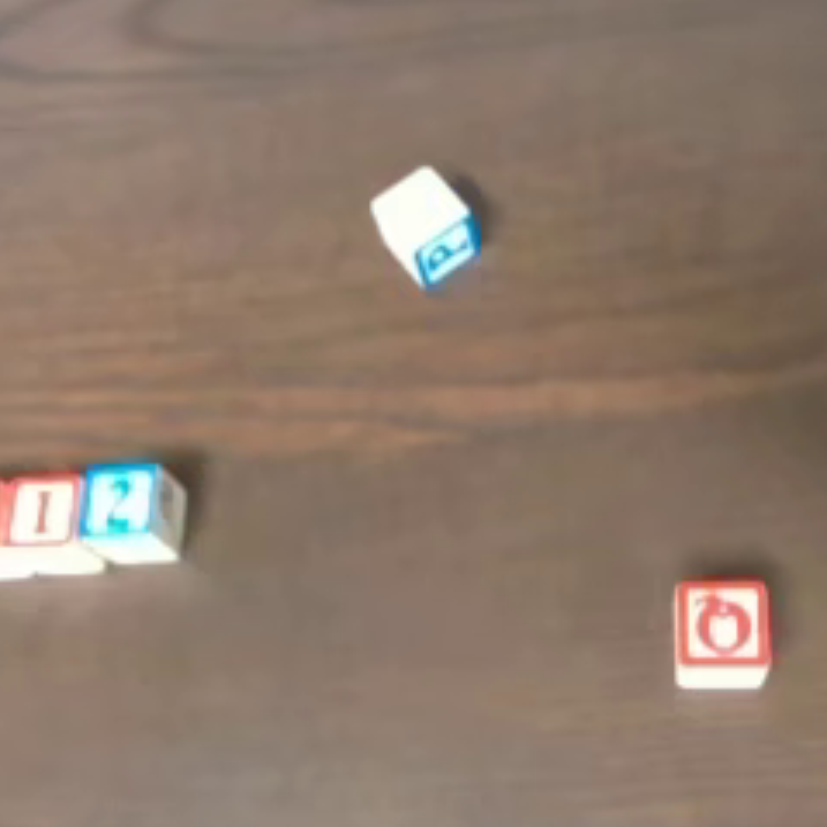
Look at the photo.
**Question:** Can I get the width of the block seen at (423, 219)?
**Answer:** Approx. 3.5cm.

